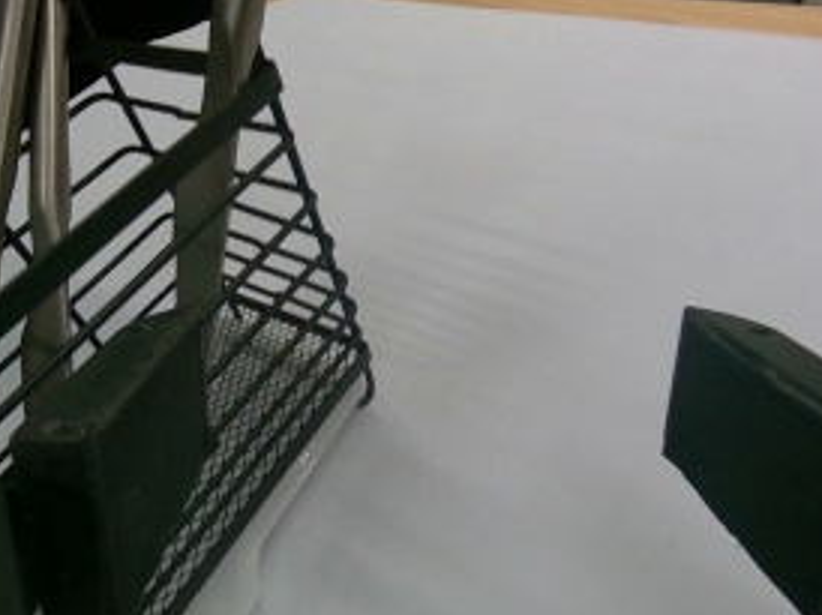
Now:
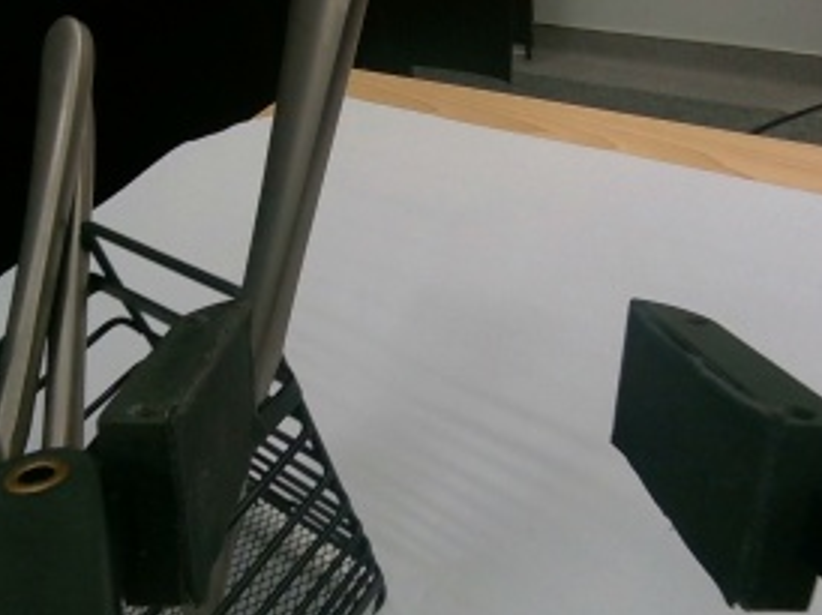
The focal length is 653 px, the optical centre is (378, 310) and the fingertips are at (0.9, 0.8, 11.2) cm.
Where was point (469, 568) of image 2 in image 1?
[453, 362]
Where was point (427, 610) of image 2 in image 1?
[416, 399]
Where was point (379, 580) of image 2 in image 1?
[366, 362]
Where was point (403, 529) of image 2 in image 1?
[386, 336]
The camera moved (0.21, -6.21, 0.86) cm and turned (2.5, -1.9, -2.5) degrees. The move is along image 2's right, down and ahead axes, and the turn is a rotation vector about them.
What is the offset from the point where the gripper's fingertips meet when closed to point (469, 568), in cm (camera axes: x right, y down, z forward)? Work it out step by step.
Same point in image 1: (453, 362)
Lens distortion: small
Without the rotation = (453, 362) rotated by (-2.5, 1.9, 2.5) degrees = (472, 395)
Parallax in y = 395 - 568 = -173 px
Pixels from centre = 395 - 310 = 85 px
Depth = (focal length * move down - pixels from centre * move ahead) / parallax = (653 * (-6.21) - 85 * 0.86) / (-173) = (-4055.13 - 73.1) / (-173) = -4128.23 / (-173) = 23.9 cm
Right of the camera = (x - centre x) * depth / focal length = (469 - 378) * 23.9 / 653 = 3.3 cm
Down from the camera = (y - centre y) * depth / focal length = (568 - 310) * 23.9 / 653 = 9.4 cm
Offset = (right, down, depth) - fingertips = (3.3, 9.4, 23.9) - (0.9, 0.8, 11.2) = (2.4, 8.6, 12.7) cm
Would closing now pinch that exact spot? no
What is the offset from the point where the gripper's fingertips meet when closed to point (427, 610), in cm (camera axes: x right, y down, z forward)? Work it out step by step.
Same point in image 1: (416, 399)
Lens distortion: small
Without the rotation = (416, 399) rotated by (-2.5, 1.9, 2.5) degrees = (434, 431)
Parallax in y = 431 - 610 = -179 px
Pixels from centre = 431 - 310 = 121 px
Depth = (focal length * move down - pixels from centre * move ahead) / parallax = (653 * (-6.21) - 121 * 0.86) / (-179) = (-4055.13 - 104.06) / (-179) = -4159.19 / (-179) = 23.2 cm
Right of the camera = (x - centre x) * depth / focal length = (427 - 378) * 23.2 / 653 = 1.7 cm
Down from the camera = (y - centre y) * depth / focal length = (610 - 310) * 23.2 / 653 = 10.7 cm
Offset = (right, down, depth) - fingertips = (1.7, 10.7, 23.2) - (0.9, 0.8, 11.2) = (0.8, 9.9, 12.0) cm
Would closing now pinch that exact spot? no
